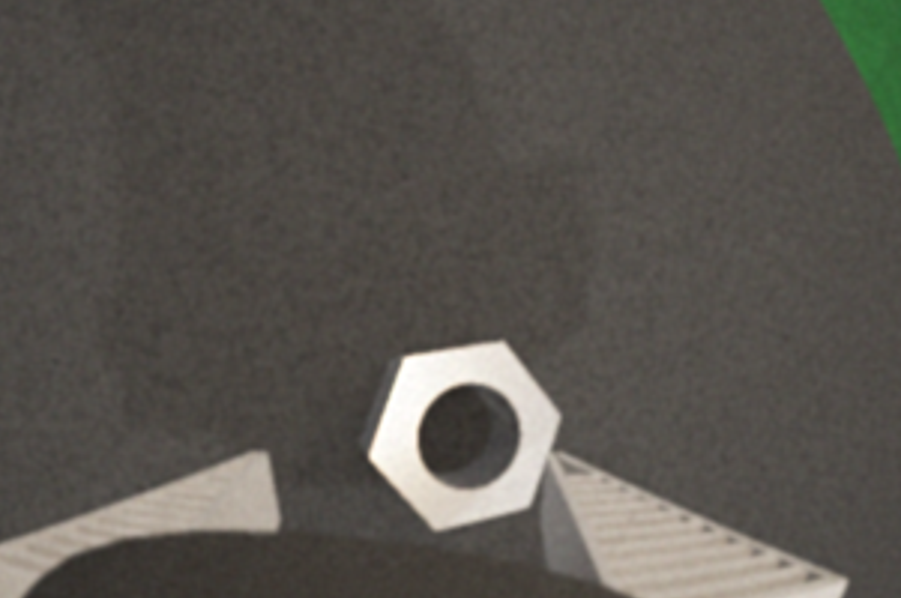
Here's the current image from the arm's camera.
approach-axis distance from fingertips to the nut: 2.6 cm
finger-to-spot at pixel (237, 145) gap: 9.4 cm
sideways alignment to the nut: Right by 2.1 cm
